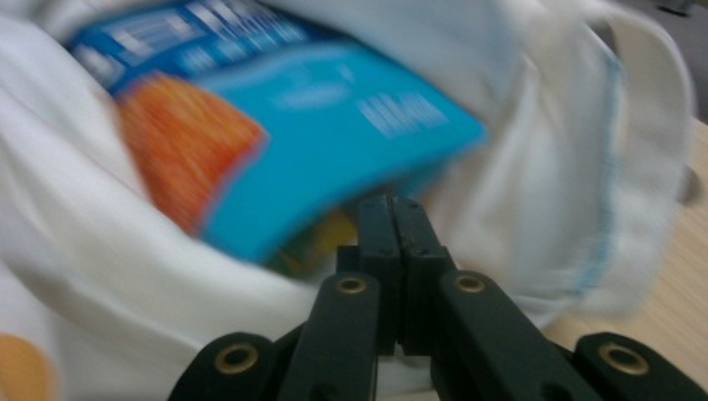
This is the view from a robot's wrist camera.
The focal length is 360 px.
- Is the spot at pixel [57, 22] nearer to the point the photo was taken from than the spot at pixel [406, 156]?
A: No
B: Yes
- A
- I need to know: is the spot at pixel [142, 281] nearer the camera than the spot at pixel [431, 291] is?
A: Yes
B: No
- B
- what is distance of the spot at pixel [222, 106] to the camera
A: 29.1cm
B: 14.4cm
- B
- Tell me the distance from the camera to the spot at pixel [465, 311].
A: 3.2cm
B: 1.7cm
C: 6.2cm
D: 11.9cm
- C
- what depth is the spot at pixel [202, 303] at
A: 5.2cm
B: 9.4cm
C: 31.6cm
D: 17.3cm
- B
